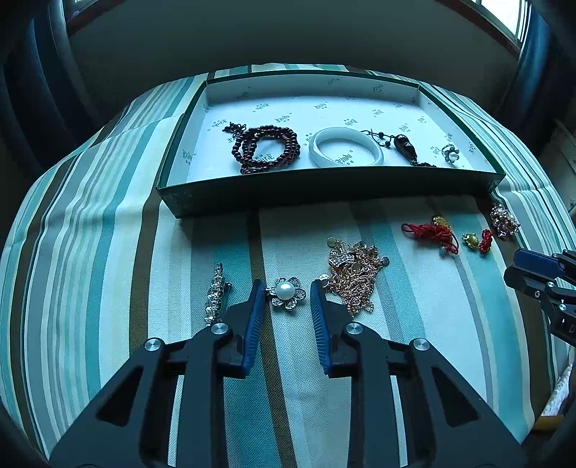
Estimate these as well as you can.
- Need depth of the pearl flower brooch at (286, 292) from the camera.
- 121 millimetres.
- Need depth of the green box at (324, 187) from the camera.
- 146 millimetres.
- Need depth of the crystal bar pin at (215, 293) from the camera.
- 119 millimetres.
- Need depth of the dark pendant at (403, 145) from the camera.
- 187 millimetres.
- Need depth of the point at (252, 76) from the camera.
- 237 millimetres.
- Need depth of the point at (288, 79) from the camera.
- 246 millimetres.
